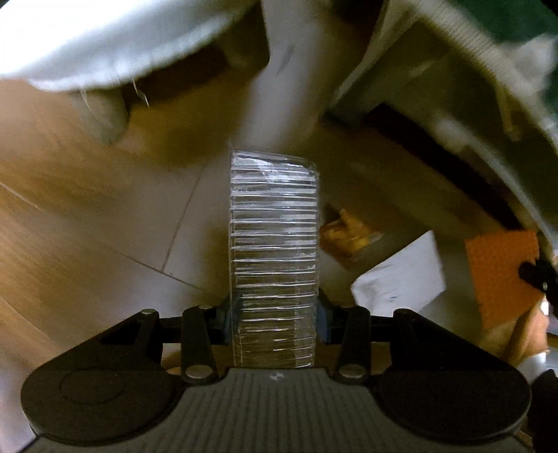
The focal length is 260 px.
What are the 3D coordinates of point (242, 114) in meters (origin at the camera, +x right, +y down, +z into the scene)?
(-0.035, -0.120, 0.247)

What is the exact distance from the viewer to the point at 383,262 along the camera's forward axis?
27.5 cm

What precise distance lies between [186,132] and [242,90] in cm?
7.5

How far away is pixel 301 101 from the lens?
25.7cm

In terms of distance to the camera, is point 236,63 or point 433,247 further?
point 433,247

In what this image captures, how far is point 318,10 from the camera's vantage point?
25.5 centimetres

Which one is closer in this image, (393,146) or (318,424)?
(318,424)

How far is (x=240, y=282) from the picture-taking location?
0.128 meters

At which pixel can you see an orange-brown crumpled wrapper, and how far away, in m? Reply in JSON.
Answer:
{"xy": [349, 237], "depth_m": 0.243}

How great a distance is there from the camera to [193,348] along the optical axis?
71 millimetres

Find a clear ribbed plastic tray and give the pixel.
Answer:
(274, 244)

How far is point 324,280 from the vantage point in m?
0.267

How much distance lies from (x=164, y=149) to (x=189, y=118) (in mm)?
40

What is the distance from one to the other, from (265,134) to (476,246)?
0.323m

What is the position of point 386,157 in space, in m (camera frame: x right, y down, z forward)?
(0.126, -0.086, 0.275)

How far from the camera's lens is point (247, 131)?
0.817 feet

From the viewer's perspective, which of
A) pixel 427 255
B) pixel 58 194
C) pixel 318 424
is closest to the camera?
pixel 318 424

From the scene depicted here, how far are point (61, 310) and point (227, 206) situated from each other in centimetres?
23.6

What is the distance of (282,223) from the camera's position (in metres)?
0.132
